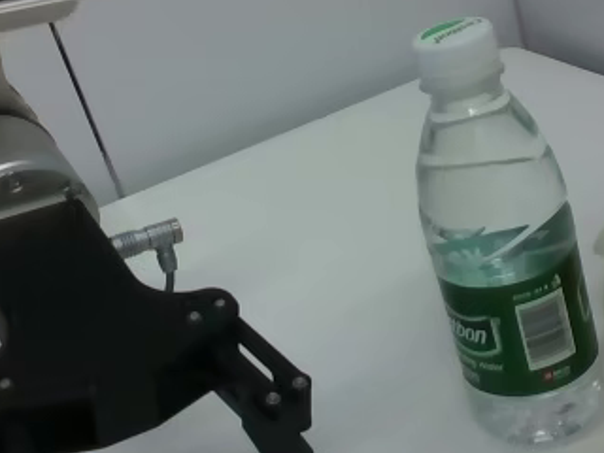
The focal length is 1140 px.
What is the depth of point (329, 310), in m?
0.639
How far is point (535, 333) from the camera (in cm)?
45.7
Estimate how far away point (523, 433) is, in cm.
48.5
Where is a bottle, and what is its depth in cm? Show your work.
Location: (506, 267)
Edge pixels: (447, 21), (552, 440)
Size in pixels = sqrt((552 - 447)^2 + (440 - 21)^2) = 432 px
Real size ≈ 18.2 cm
Distance from the camera = focal length * real size / size in pixels = 1140 * 18.2 / 432 = 48.0 cm
